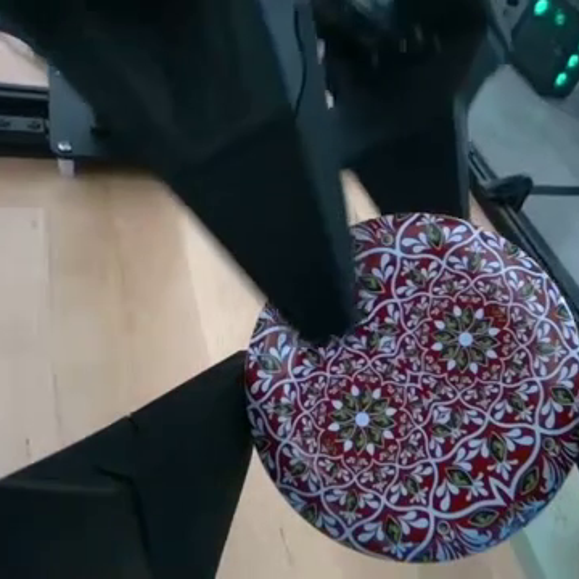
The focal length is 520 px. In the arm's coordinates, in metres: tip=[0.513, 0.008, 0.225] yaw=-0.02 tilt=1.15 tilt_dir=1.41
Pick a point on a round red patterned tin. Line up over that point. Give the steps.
Round red patterned tin: at (417, 372)
Where the gripper would land: (416, 375)
Gap right in the picture ≈ -0.005 m
Gap up in the picture ≈ -0.008 m
Picture right, in the arm's axes = (cos(yaw), sin(yaw)) = (cos(-0.02), sin(-0.02)) = (1.000, -0.020)
Picture up, in the arm's axes = (-sin(yaw), cos(yaw)) = (0.020, 1.000)
Move = gap right × picture right + gap up × picture up = -0.005 × (1.000, -0.020) + (-0.008) × (0.020, 1.000) = (-0.005, -0.008) m
New position = tip + move = (0.513, 0.008) + (-0.005, -0.008) = (0.508, 0.000) m
Length of the move = √((-0.005)² + (-0.008)²) = 0.009 m
Lined up already (within 0.02 m)? 0.009 < 0.02, so yes
